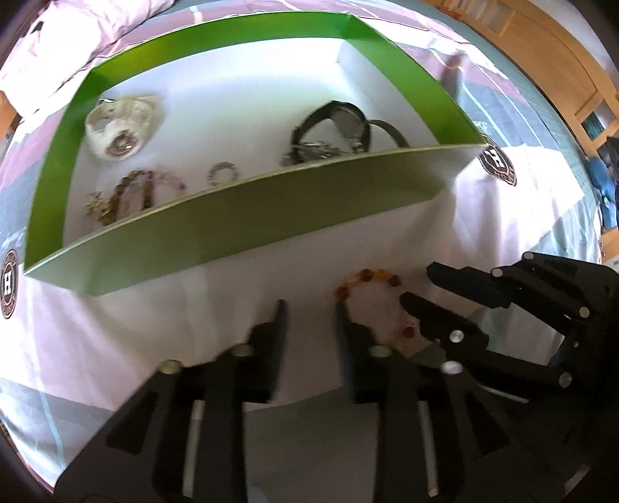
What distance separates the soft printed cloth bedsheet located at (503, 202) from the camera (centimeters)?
18.7 centimeters
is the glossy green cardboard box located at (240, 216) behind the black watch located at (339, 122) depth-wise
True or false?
false
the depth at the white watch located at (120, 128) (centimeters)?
11.9 centimeters
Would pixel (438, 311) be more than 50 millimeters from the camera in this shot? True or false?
true
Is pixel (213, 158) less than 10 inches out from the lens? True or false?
true
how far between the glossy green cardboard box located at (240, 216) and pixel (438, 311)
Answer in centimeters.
10.9 centimeters
